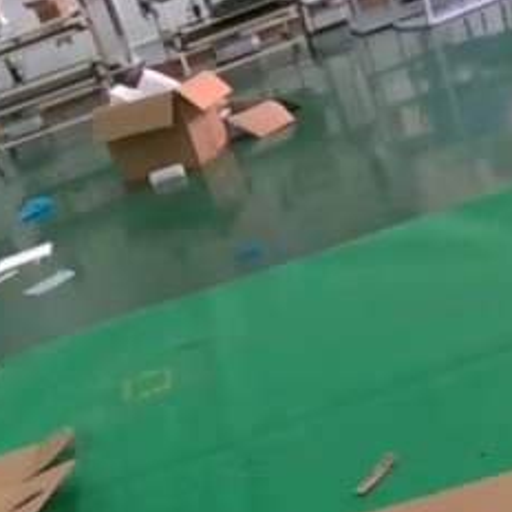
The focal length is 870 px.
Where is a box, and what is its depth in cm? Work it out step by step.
Location: (160, 131)
Opposite edges: (111, 149), (222, 112)
Span in the image = sqrt((222 - 111)**2 + (149 - 112)**2) = 117 px
True span ~ 60.4 cm
Depth = focal length * true span / span in the image = 870 * 60.4 / 117 = 449.1 cm
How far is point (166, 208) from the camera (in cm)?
414.3
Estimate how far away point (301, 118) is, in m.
4.961
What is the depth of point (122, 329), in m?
0.783
